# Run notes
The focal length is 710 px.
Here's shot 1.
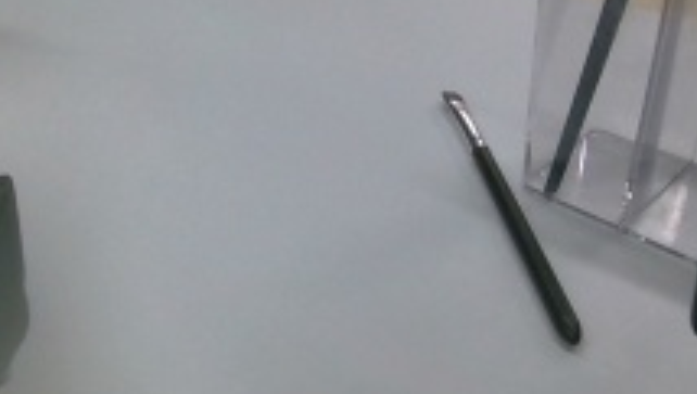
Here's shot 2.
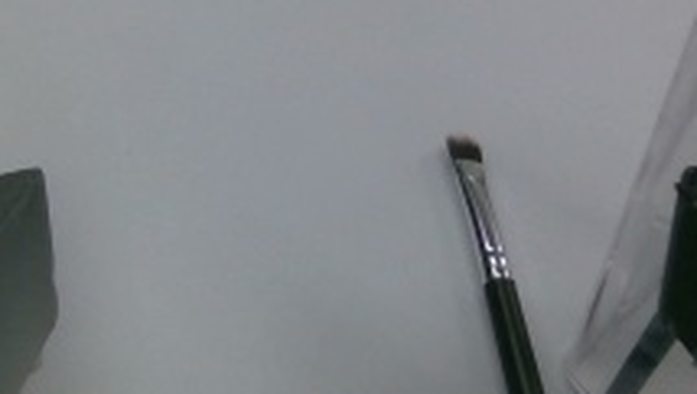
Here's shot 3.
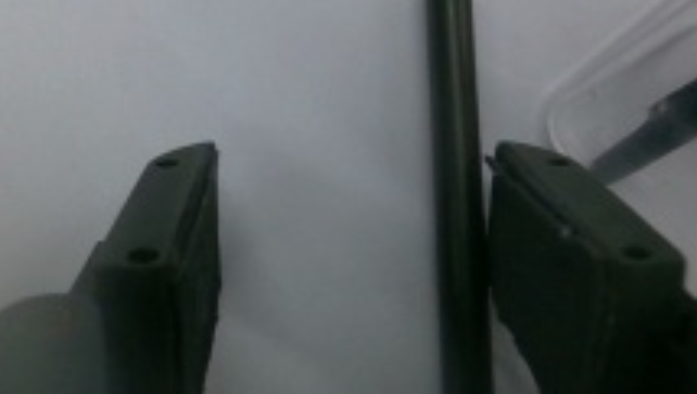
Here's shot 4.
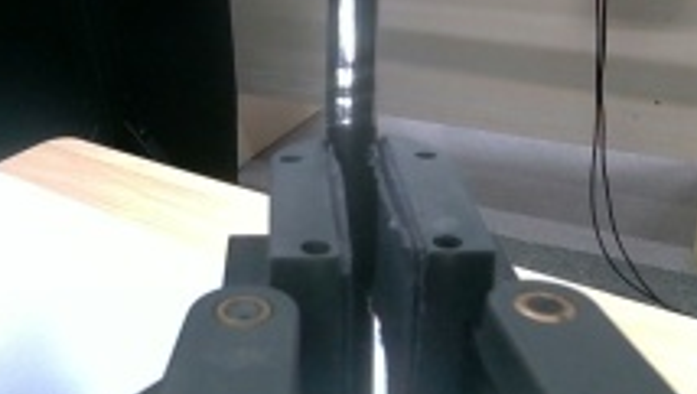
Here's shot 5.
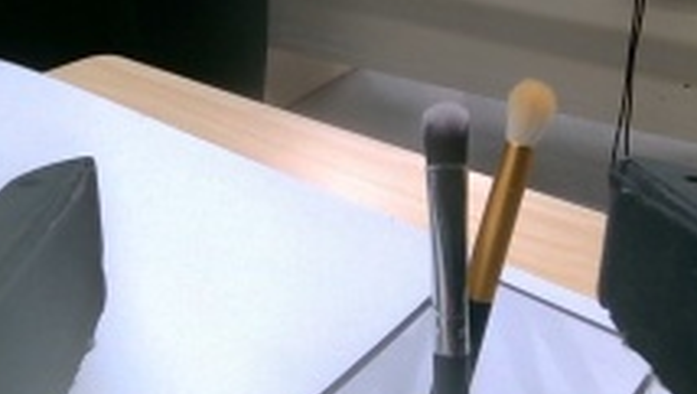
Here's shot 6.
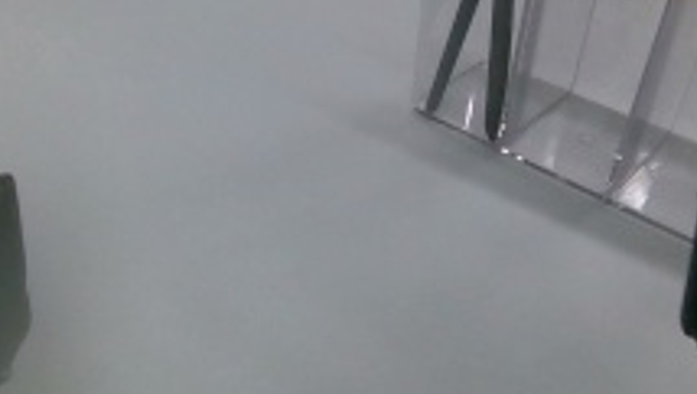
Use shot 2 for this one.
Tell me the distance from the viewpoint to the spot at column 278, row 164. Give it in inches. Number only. 8.1
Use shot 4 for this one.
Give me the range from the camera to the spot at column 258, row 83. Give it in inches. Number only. 70.0
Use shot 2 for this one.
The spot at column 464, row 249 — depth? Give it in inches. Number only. 7.3
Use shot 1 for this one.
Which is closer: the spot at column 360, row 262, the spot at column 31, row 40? spot at column 360, row 262
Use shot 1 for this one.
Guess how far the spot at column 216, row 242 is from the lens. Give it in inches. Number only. 10.3
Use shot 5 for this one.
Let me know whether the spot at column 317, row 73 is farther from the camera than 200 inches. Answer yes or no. no
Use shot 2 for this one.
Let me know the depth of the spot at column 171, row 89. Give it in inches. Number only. 9.1
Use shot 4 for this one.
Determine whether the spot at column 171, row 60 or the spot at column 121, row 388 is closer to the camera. spot at column 121, row 388
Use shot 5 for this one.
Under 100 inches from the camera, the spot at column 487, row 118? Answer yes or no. yes
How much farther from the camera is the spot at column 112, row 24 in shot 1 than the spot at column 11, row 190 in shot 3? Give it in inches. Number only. 13.0
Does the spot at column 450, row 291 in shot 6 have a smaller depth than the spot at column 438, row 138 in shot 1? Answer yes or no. yes
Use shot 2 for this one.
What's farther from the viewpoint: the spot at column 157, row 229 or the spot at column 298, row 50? spot at column 298, row 50
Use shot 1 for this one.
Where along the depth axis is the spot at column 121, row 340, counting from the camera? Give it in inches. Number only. 8.9
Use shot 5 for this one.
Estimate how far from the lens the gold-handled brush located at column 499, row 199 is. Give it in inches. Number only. 6.0
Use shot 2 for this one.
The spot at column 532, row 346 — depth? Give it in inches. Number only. 6.6
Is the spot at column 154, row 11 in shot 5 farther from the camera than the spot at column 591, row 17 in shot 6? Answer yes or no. yes
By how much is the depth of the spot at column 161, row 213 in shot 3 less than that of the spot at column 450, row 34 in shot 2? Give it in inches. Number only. 6.9
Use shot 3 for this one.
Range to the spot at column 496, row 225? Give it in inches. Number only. 3.7
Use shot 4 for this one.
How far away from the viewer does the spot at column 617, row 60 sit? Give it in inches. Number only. 51.7
